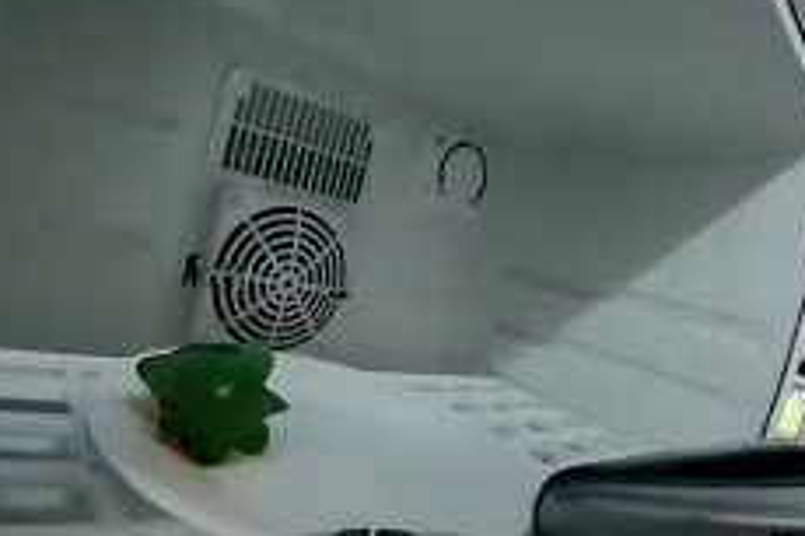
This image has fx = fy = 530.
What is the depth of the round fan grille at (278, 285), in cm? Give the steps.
True size ≈ 7.6 cm
Edges: (278, 208), (278, 348)
Size in pixels = 348 - 208 = 140 px
Distance from the camera = focal length · true size / size in pixels = 530 · 7.6 / 140 = 28.8 cm
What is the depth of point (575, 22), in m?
0.193
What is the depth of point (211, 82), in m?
0.244
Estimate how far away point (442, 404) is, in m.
0.284
